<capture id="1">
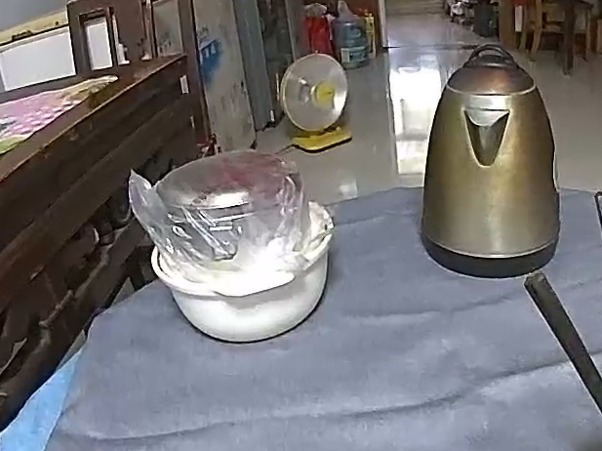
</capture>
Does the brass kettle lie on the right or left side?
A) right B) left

A) right

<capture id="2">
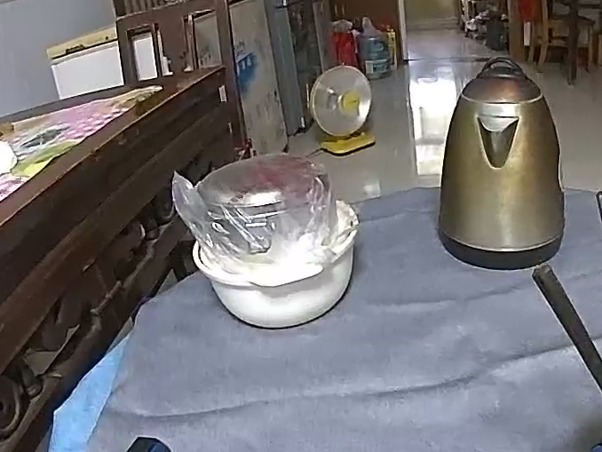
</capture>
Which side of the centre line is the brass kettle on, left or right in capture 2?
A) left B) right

B) right

